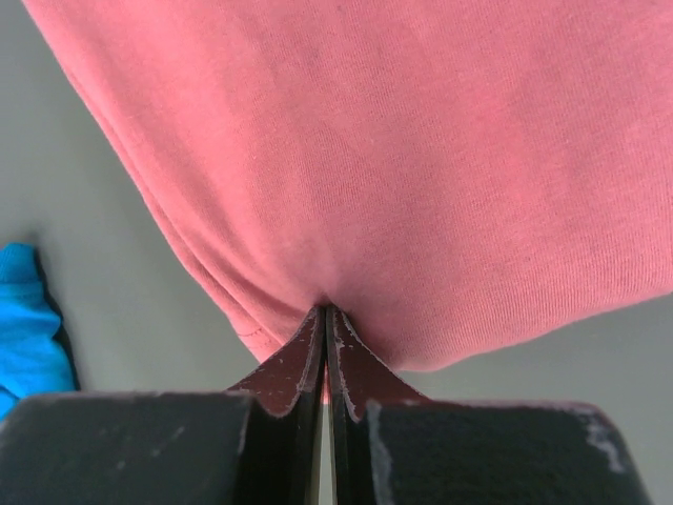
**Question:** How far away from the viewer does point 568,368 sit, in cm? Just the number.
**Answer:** 14

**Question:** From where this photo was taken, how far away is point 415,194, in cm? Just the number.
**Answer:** 13

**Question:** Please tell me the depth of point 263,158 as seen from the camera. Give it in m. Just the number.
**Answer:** 0.13

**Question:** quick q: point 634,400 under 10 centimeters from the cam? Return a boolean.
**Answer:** false

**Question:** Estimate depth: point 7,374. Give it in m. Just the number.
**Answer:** 0.18

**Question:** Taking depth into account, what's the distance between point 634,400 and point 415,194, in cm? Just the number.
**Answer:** 11

